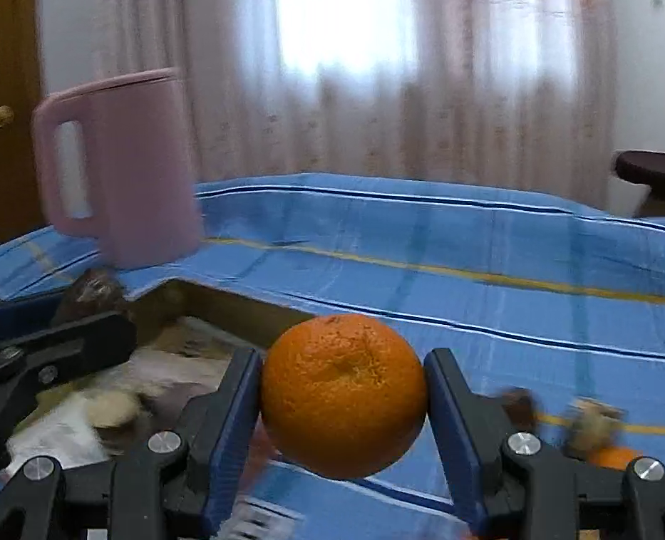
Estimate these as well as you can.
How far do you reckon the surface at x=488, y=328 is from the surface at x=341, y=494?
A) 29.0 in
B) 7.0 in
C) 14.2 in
B) 7.0 in
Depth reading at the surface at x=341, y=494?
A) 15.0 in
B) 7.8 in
B) 7.8 in
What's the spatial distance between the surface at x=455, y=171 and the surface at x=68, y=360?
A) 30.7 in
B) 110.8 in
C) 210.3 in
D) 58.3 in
D) 58.3 in
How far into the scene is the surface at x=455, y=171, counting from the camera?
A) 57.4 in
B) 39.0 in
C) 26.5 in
A) 57.4 in
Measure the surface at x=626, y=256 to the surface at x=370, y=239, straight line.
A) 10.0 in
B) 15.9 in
A) 10.0 in
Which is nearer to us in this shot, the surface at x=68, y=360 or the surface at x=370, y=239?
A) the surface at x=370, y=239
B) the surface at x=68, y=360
B) the surface at x=68, y=360
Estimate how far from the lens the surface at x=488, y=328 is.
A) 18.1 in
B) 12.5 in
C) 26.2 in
B) 12.5 in
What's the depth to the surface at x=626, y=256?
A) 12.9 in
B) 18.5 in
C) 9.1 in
A) 12.9 in
